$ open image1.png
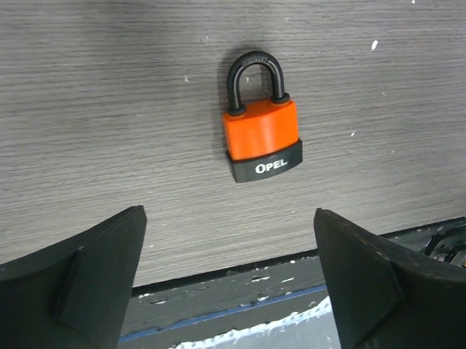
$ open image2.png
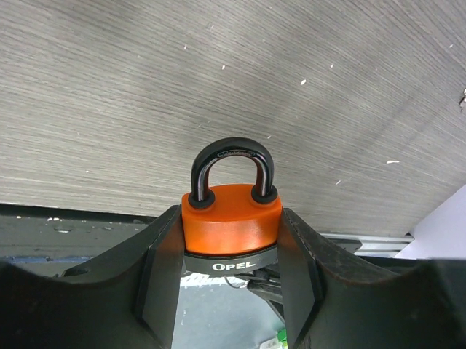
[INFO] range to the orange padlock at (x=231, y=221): 12.8 cm.
